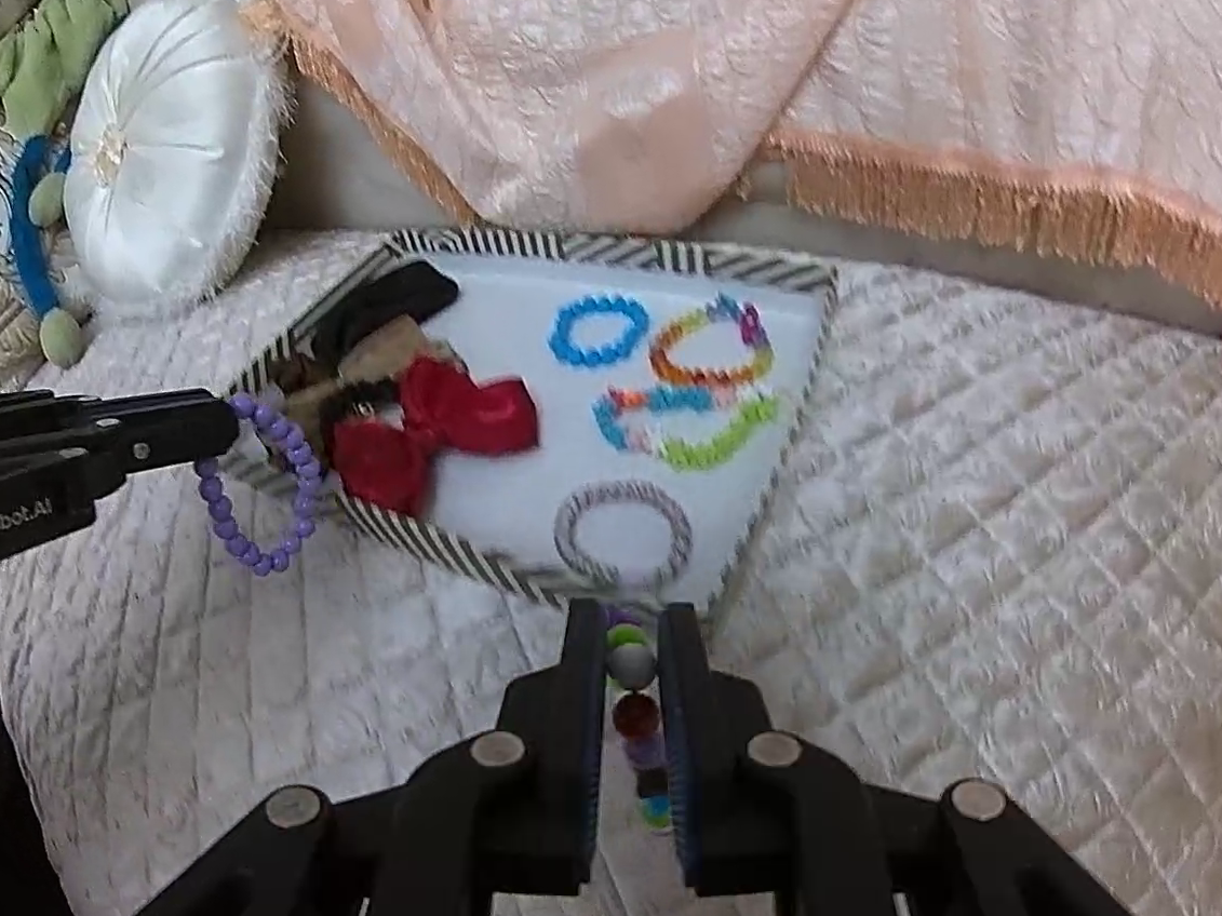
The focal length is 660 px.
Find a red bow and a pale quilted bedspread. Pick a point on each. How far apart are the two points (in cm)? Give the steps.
Red bow: pixel (448, 411), depth ≈ 33.4 cm
Pale quilted bedspread: pixel (1043, 557), depth ≈ 24.3 cm
Offset in the image plane ≈ 28.1 cm
Depth offset = 33.4 − 24.3 = 9.1 cm
Straight-line distance = √(offset in the image plane² + depth offset²) = √(28.1² + 9.1²) = 29.5 cm
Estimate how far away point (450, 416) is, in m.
0.331
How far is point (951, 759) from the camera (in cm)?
19.6
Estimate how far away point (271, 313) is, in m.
0.511
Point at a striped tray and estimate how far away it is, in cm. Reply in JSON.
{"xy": [635, 255], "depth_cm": 40.2}
